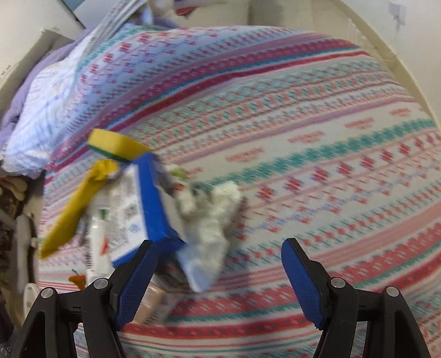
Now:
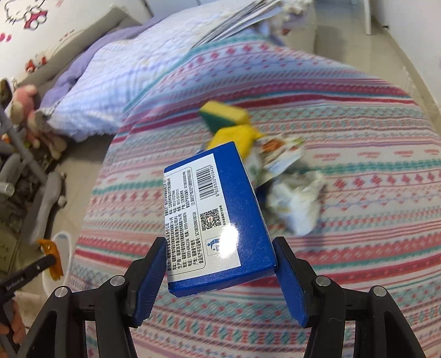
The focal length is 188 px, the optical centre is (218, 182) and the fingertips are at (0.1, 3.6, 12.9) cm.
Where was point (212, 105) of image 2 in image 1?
[95, 134]
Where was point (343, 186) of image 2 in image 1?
[271, 194]
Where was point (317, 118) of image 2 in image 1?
[230, 104]
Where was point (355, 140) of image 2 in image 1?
[284, 122]
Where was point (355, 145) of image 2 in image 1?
[285, 129]
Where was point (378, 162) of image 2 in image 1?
[321, 146]
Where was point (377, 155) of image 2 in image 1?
[319, 136]
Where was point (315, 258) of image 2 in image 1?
[242, 303]
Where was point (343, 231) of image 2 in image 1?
[275, 262]
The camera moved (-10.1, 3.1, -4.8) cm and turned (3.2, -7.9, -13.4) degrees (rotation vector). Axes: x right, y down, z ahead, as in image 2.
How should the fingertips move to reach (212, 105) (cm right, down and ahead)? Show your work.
Same point in image 1: (95, 134)
Lens distortion: too large to triangulate
Estimated depth ≈ 28.3 cm
Right of the camera ≈ -1.0 cm
Down from the camera ≈ -12.4 cm
From the fingertips = (right, down, depth) - fingertips = (-1.0, -12.4, 28.3) - (0.1, 3.6, 12.9) = (-1.1, -16.0, 15.4) cm
Would the fingertips close on that exact spot? no
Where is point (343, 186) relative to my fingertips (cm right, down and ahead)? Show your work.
Same point in image 1: (271, 194)
Lens distortion: too large to triangulate
Estimated depth ≈ 21.3 cm
Right of the camera ≈ 16.8 cm
Down from the camera ≈ 0.5 cm
From the fingertips = (right, down, depth) - fingertips = (16.8, 0.5, 21.3) - (0.1, 3.6, 12.9) = (16.7, -3.1, 8.4) cm
Would the fingertips close on that exact spot? no
